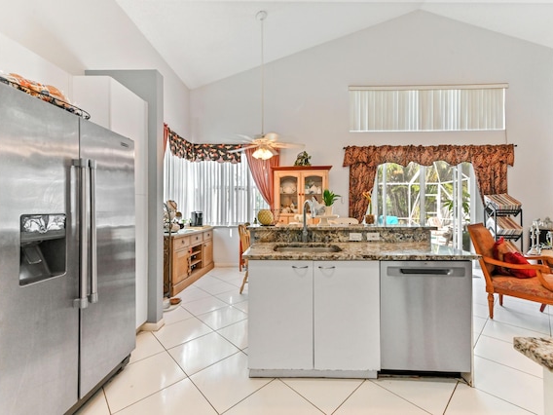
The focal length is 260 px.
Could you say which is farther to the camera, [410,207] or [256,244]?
[410,207]

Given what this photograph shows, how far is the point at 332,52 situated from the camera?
189 inches

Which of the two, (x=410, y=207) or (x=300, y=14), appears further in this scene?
(x=410, y=207)

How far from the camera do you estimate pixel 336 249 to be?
7.13 ft

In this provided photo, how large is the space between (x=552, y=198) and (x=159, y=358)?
21.3ft

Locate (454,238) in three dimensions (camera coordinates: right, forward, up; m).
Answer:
(3.41, 4.83, -0.59)

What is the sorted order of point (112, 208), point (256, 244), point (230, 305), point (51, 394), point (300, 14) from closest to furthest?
point (51, 394) → point (112, 208) → point (256, 244) → point (230, 305) → point (300, 14)

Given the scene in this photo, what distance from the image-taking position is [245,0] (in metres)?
3.28

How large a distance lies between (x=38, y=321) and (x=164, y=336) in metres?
1.34

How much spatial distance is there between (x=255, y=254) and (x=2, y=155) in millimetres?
1303

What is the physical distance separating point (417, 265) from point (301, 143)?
11.7ft

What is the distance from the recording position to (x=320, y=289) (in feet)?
5.70

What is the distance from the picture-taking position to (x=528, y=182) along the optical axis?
451 cm

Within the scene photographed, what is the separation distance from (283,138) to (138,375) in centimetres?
410

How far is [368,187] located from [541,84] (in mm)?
3566

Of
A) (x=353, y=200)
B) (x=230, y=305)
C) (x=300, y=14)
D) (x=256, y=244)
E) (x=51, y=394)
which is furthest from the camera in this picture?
(x=353, y=200)

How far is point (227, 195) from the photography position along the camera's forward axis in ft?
16.8

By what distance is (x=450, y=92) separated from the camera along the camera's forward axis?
464 centimetres

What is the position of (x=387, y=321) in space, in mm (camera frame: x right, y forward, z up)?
(753, 1711, -770)

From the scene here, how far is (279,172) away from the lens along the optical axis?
15.3ft

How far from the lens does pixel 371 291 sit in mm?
1710

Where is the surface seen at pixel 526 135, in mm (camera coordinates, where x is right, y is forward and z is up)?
(4502, 4511, 1286)

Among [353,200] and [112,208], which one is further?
[353,200]
